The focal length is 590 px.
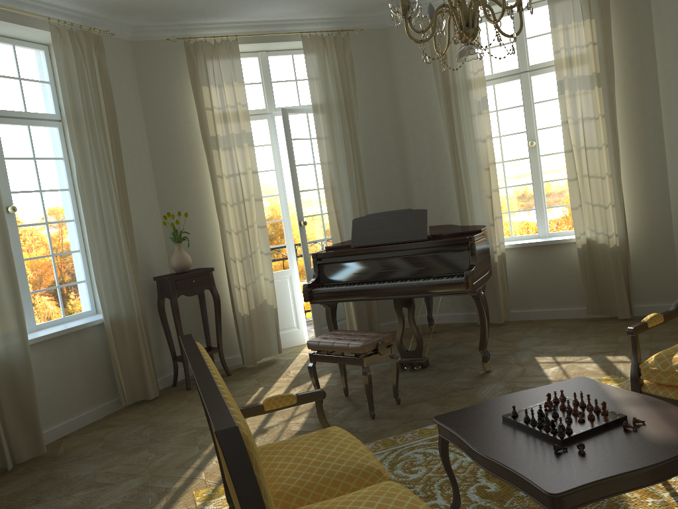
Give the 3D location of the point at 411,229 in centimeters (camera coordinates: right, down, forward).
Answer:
(62, -21, 501)

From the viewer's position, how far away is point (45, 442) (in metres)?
4.70

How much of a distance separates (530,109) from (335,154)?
221 centimetres

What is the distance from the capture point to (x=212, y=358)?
6.13 m

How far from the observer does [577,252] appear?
6187mm

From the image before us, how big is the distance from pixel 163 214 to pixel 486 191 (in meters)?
3.41

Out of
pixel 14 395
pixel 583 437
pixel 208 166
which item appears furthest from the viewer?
pixel 208 166

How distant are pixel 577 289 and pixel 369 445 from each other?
352 centimetres

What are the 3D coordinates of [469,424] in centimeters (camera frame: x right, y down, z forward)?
(59, 76, 264)

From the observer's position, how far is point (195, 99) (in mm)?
5963

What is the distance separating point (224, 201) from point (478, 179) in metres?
2.70

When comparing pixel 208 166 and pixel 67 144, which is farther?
pixel 208 166

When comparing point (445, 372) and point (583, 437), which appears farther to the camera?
point (445, 372)

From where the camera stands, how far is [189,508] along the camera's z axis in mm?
3292

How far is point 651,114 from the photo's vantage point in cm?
571

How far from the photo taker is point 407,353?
535cm

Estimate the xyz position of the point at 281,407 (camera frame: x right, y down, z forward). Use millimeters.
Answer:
(-265, 705, 2713)

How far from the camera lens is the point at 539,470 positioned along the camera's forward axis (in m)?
2.14

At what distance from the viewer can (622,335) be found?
5407mm

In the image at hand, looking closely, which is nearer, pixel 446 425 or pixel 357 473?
pixel 357 473

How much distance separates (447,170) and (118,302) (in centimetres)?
377

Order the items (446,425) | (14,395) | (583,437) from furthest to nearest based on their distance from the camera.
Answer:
(14,395)
(446,425)
(583,437)

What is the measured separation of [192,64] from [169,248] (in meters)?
1.89
